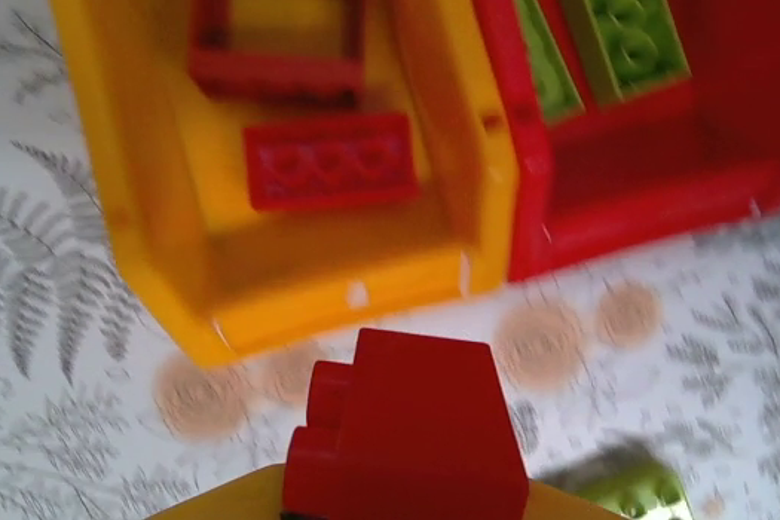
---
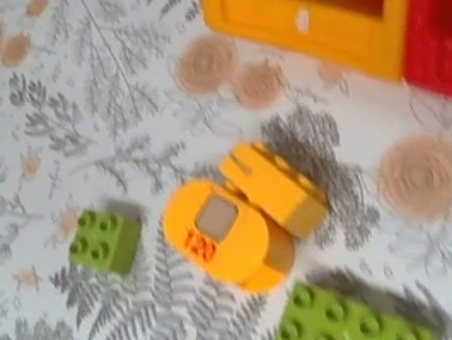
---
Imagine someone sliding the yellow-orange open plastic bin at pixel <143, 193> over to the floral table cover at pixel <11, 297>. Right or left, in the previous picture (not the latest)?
left
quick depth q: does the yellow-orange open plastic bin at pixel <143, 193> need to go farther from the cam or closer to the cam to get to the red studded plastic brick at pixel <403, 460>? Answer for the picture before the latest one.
closer
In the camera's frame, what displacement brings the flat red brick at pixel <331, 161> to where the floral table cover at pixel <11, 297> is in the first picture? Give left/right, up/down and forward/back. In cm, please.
left by 13.6 centimetres, down by 5.3 centimetres and forward by 1.8 centimetres
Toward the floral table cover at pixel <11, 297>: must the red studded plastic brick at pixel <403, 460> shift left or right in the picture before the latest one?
left
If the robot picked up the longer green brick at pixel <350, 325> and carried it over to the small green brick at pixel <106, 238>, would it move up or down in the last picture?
up
